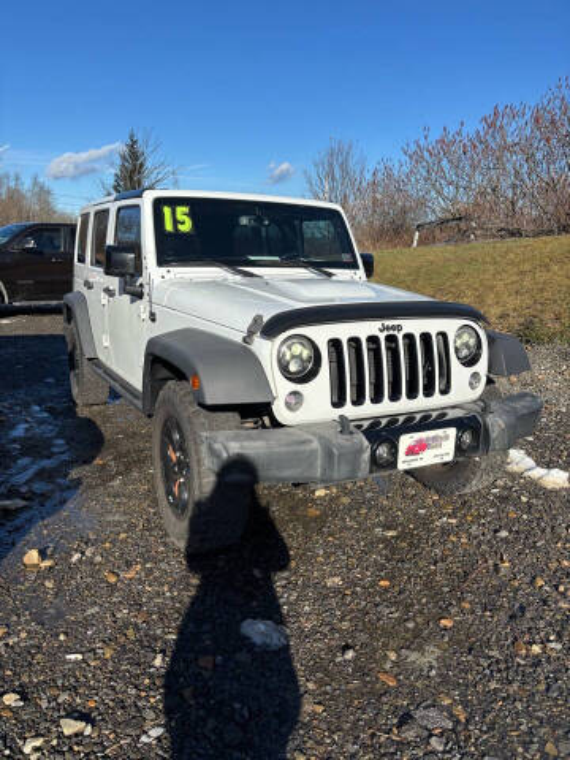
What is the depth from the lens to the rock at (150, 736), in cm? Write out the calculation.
Edges: (141, 743), (162, 726)
Physical size across the line of sight ≈ 9.1 cm
Size in the image = √((162 - 141)² + (743 - 726)²) = 27 px
Focal length ≈ 620 px
Distance from the camera = focal length × physical size / size in the image = 620 × 9.1 / 27 = 209.0 cm
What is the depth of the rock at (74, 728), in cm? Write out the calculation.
Edges: (60, 725), (86, 725)
Physical size across the line of sight ≈ 9.0 cm
Size in the image = 86 - 60 = 26 px
Distance from the camera = focal length × physical size / size in the image = 620 × 9.0 / 26 = 214.6 cm
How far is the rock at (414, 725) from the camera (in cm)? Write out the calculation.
Edges: (396, 729), (428, 730)
Physical size across the line of sight ≈ 11.1 cm
Size in the image = √((428 - 396)² + (730 - 729)²) = 32 px
Distance from the camera = focal length × physical size / size in the image = 620 × 11.1 / 32 = 215.1 cm
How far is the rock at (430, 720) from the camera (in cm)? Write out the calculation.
Edges: (412, 713), (452, 727)
Physical size across the line of sight ≈ 15.1 cm
Size in the image = √((452 - 412)² + (727 - 713)²) = 42 px
Distance from the camera = focal length × physical size / size in the image = 620 × 15.1 / 42 = 222.9 cm
